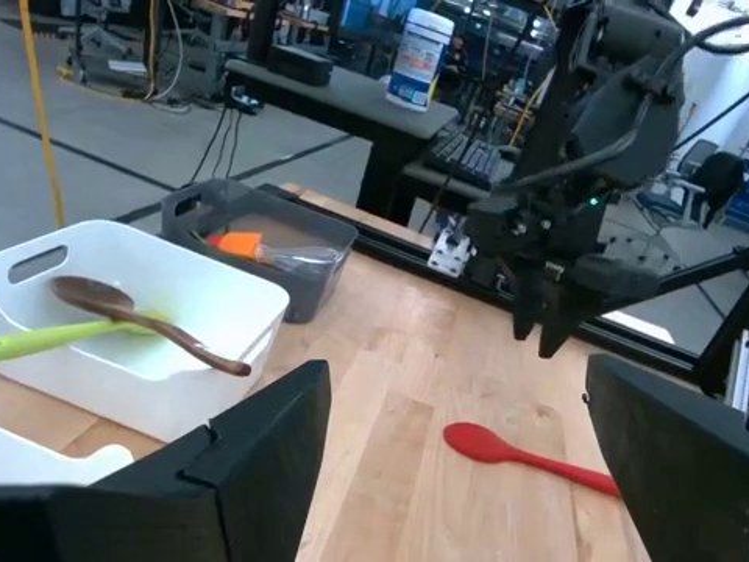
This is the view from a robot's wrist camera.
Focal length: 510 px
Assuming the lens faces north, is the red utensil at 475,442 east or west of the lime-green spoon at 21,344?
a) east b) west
a)
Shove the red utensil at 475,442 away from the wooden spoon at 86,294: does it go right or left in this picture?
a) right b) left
a)
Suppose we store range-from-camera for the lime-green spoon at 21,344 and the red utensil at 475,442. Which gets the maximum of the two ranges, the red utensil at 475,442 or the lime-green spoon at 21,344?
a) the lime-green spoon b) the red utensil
b)
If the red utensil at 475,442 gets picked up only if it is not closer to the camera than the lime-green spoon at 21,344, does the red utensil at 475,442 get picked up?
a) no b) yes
b)
